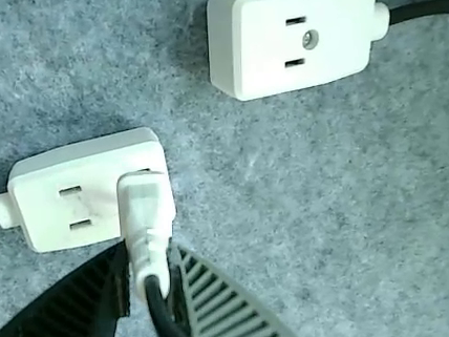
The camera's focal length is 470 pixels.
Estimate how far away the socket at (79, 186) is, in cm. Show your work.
True size ≈ 3.3 cm
Edges: (71, 144), (91, 244)
Apparent size = √((91 − 71)² + (244 − 144)²) = 102 px
Distance from the camera = focal length × true size / apparent size = 470 × 3.3 / 102 = 15.2 cm
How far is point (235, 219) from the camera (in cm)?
18.9
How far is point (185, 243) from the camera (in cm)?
18.9
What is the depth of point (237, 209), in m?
0.188
